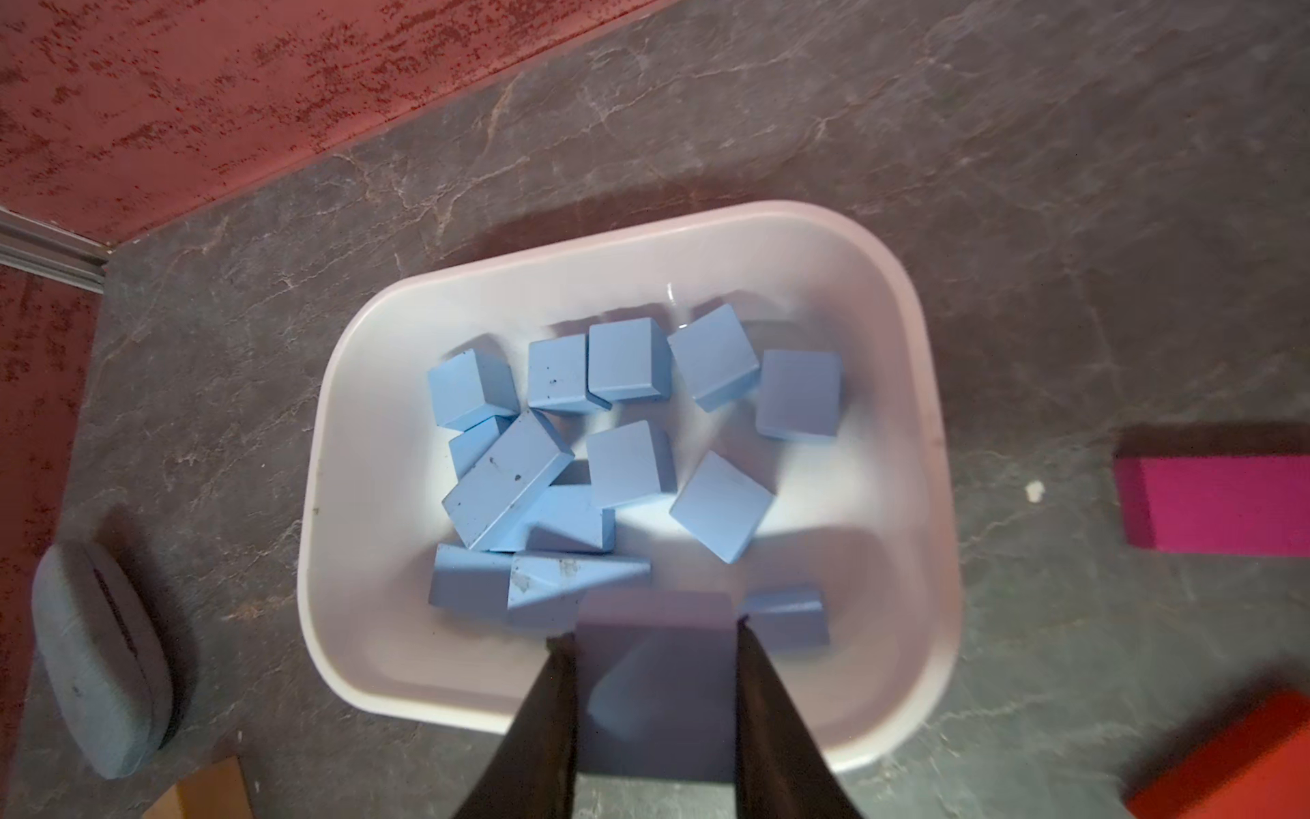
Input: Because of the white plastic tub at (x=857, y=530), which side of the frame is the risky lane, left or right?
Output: Right.
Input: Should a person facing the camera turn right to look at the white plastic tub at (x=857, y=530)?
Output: No.
